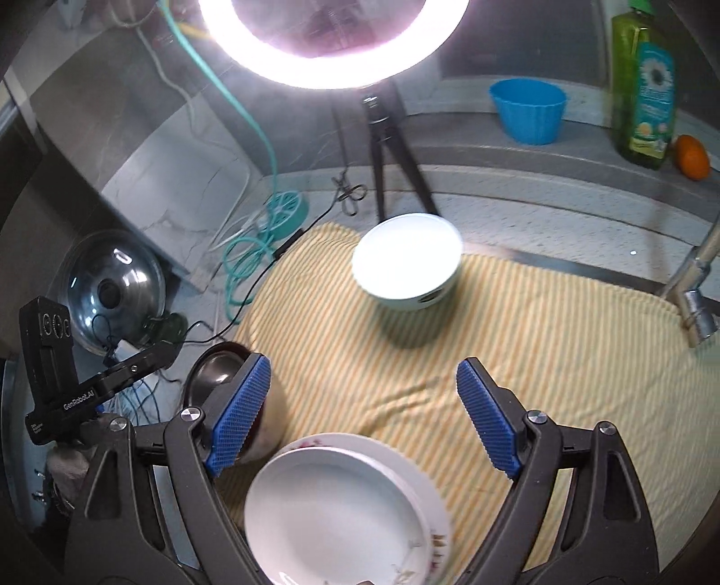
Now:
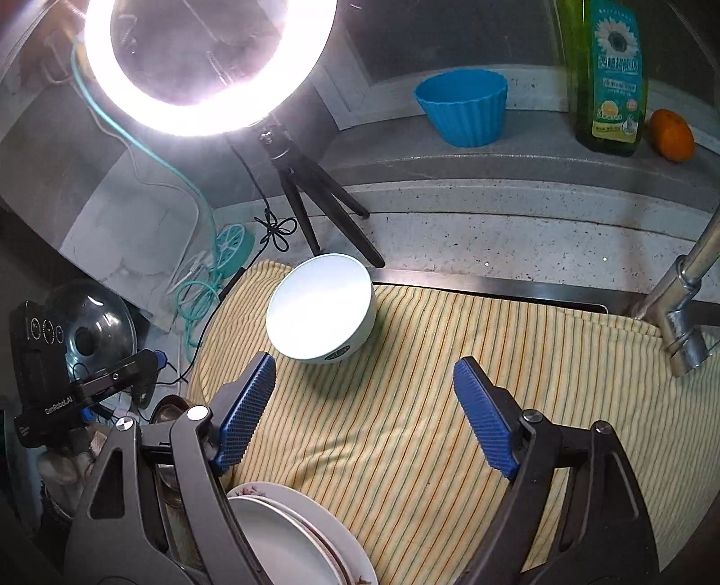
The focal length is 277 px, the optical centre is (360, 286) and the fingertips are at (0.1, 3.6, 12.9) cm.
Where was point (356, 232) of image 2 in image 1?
[430, 203]
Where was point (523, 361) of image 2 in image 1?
[576, 320]
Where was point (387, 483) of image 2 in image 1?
[463, 428]
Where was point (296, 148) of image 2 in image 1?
[392, 117]
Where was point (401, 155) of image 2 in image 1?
[472, 142]
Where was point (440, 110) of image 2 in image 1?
[513, 109]
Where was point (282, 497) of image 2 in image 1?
[352, 446]
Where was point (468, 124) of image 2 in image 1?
[534, 125]
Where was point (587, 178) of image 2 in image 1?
[623, 184]
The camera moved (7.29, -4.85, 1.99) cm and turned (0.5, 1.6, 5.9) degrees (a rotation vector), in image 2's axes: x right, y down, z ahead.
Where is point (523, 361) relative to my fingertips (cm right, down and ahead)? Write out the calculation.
Match in image 1: (576, 320)
Lens distortion: too large to triangulate
Depth: about 19.3 cm
Right of the camera: about 13.4 cm
Down from the camera: about 6.1 cm
Offset = (right, down, depth) - fingertips = (13.4, 6.1, 19.3) - (0.1, 3.6, 12.9) = (13.3, 2.5, 6.4) cm
If I closed now, would that point be between the fingertips? no
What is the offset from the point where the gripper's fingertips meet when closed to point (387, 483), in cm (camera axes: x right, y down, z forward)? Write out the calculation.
Match in image 1: (463, 428)
Lens distortion: too large to triangulate
Depth: about 18.7 cm
Right of the camera: about 2.2 cm
Down from the camera: about 16.4 cm
Offset = (right, down, depth) - fingertips = (2.2, 16.4, 18.7) - (0.1, 3.6, 12.9) = (2.1, 12.8, 5.8) cm
If I closed now, would that point be between the fingertips? no
